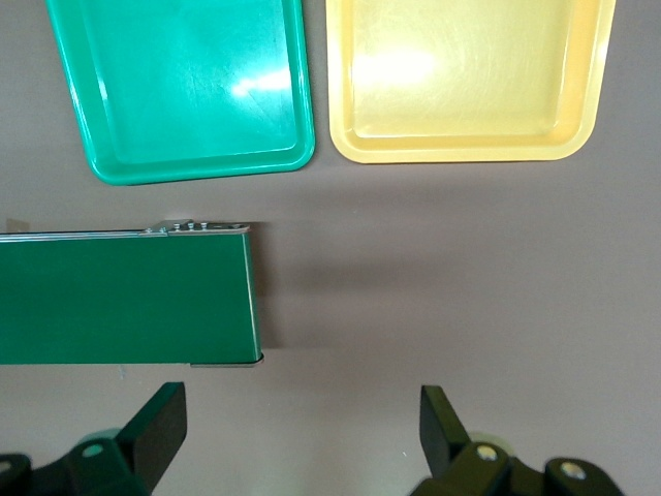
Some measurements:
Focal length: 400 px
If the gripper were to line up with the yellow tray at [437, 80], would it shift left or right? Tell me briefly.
Right, no doubt.
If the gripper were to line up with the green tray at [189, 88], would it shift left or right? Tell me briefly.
Left, no doubt.
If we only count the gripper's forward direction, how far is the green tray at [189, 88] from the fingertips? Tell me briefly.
About 0.294 m, forward only.
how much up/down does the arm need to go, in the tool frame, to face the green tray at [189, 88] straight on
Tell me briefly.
0.202 m up.
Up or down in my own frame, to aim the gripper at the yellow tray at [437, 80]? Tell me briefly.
It's up in the gripper's frame.
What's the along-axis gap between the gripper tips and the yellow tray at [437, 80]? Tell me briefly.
Around 0.275 m to go.
